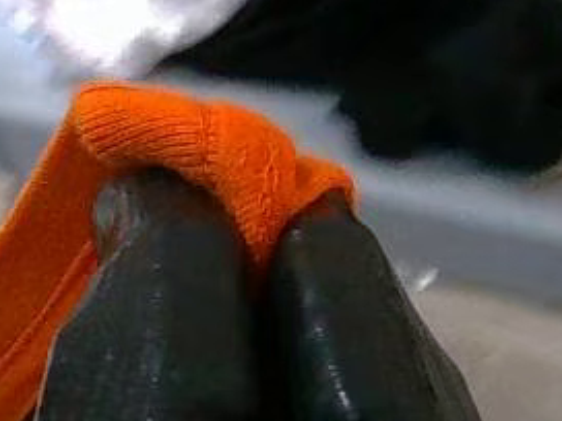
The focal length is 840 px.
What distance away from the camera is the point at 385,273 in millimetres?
77

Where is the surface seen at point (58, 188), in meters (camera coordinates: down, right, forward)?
(-0.003, -0.028, 0.103)

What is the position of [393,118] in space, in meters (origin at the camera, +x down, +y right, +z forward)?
(-0.053, 0.063, 0.498)

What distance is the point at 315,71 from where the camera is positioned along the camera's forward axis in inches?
22.00

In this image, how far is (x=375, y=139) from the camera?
0.501m

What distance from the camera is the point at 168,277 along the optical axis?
2.66 inches

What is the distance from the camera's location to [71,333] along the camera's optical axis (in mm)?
68

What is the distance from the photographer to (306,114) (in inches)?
20.75

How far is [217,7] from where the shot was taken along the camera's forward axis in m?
0.538

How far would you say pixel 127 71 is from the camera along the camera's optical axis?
49.9 cm

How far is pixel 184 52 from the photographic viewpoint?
0.539 m

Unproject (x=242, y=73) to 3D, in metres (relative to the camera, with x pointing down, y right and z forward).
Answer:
(-0.090, -0.026, 0.550)

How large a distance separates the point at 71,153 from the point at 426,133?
1.374 feet
